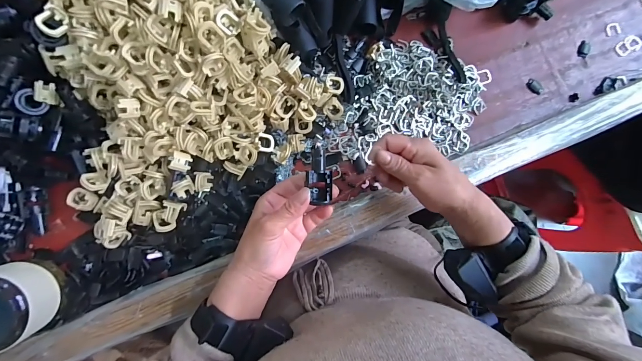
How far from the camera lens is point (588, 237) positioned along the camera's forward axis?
2.459 ft

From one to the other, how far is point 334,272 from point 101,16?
370 millimetres

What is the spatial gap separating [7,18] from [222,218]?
28.4 cm

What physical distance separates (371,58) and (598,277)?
1389mm

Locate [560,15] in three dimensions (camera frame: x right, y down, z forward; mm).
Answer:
(347, -239, 430)

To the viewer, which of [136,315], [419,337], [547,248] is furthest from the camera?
[136,315]

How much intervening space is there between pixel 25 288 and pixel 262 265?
0.236m

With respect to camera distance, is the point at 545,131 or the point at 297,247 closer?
the point at 297,247

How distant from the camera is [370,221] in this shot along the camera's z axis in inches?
14.80

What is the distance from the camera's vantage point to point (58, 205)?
1.141 feet

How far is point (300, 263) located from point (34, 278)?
0.898 ft

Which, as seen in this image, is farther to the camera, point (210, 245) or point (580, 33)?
point (580, 33)

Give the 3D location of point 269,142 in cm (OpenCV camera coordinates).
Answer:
(-6.4, -4.7, 36.3)

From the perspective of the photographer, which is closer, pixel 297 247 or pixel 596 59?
pixel 297 247

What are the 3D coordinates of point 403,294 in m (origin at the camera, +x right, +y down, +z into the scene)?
(0.102, 0.141, 0.368)

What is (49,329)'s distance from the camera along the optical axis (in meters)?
0.329

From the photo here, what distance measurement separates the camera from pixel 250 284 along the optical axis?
287 millimetres

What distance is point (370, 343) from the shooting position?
0.224 m

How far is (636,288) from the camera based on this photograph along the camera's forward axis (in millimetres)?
1110

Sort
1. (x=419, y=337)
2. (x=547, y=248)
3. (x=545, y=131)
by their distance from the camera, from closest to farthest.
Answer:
(x=419, y=337) → (x=547, y=248) → (x=545, y=131)

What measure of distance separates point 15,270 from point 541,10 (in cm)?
70.7

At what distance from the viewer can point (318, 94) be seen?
0.357 metres

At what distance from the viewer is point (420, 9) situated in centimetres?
40.8
